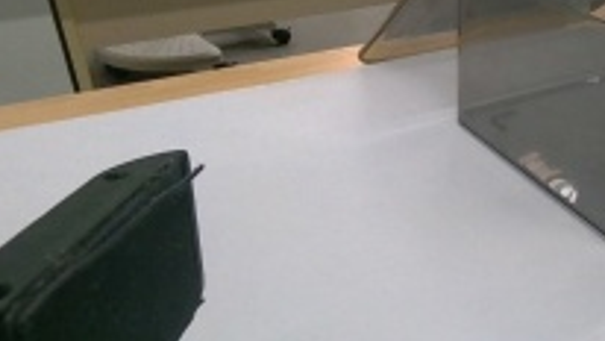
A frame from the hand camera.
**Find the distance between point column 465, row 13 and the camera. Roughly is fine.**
34 centimeters

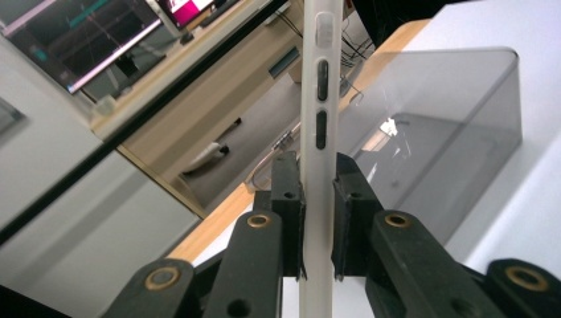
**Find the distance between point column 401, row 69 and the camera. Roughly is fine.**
35 centimeters

